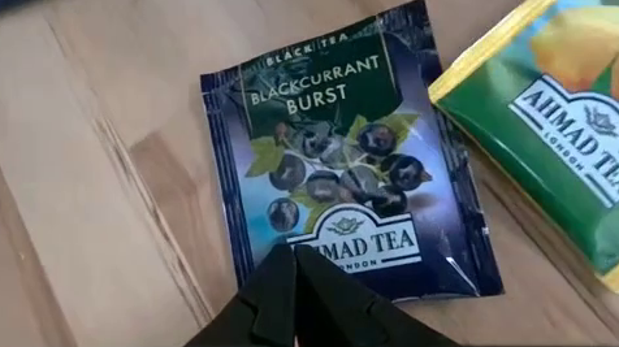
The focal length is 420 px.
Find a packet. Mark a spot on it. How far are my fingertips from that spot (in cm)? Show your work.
Where the fingertips would meet: at (298, 259), depth ≈ 10.9 cm
Packet: at (345, 172), depth ≈ 11.3 cm
Ahead = object depth - fingertip depth = 11.3 - 10.9 = 0.4 cm
Right of the fingertips ≈ 1.3 cm
Down from the fingertips ≈ -2.3 cm
Total distance = sqrt(ahead^2 + right^2 + down^2) = sqrt(0.4^2 + 1.3^2 + (-2.3)^2) = 2.7 cm
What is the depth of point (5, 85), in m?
0.149
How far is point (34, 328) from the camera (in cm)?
13.2
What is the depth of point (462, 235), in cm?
10.3
